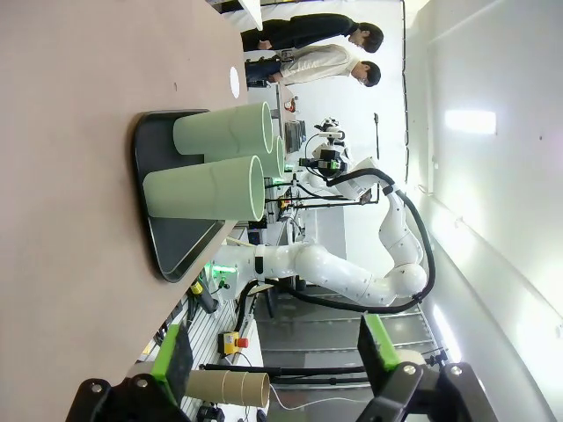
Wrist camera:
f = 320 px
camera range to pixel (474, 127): 104 inches
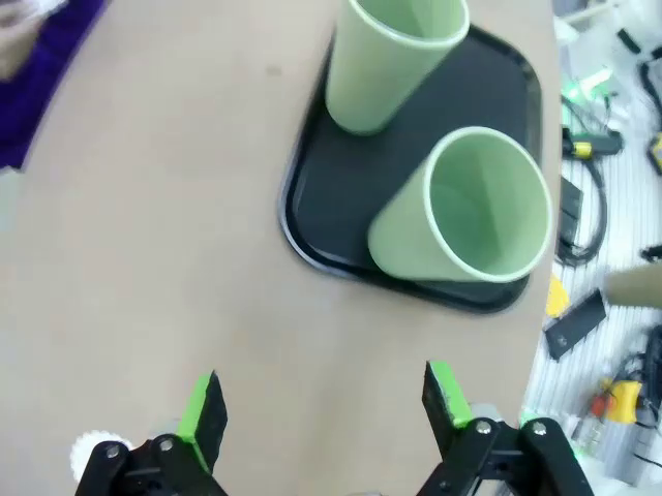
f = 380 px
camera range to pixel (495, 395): 14 inches
